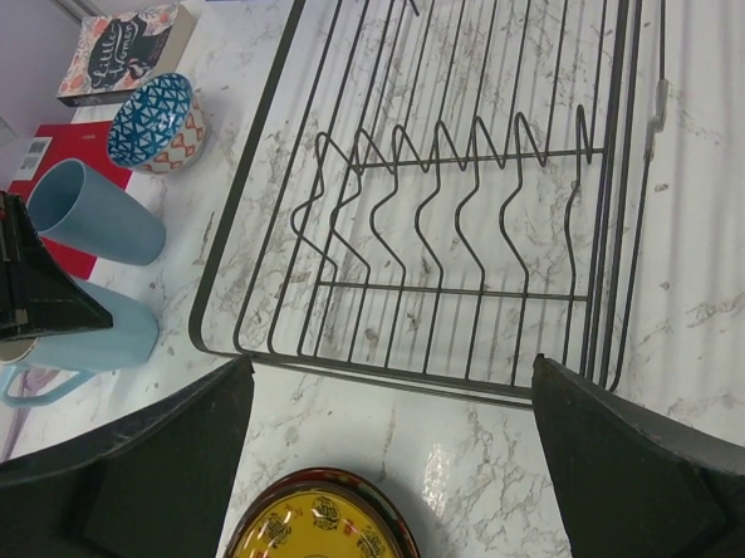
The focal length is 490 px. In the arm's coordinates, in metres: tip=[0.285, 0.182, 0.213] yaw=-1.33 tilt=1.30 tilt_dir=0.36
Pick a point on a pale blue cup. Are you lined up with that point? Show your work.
Pale blue cup: pixel (79, 210)
Where the gripper would land if it went straight down: (515, 446)
Offset right in the image ≈ -0.338 m
Offset up in the image ≈ 0.208 m
Image right, in the arm's axes = (cos(yaw), sin(yaw)) = (cos(-1.33), sin(-1.33)) = (0.238, -0.971)
Image up, in the arm's axes = (-sin(yaw), cos(yaw)) = (0.971, 0.238)
Move = offset right × image right + offset up × image up = -0.338 × (0.238, -0.971) + 0.208 × (0.971, 0.238) = (0.122, 0.378) m
Goal = tip + move = (0.285, 0.182) + (0.122, 0.378) = (0.407, 0.560) m
Distance to move = √(0.122² + 0.378²) = 0.397 m
Lined up (within 0.02 m)? 0.397 ≥ 0.02, so no
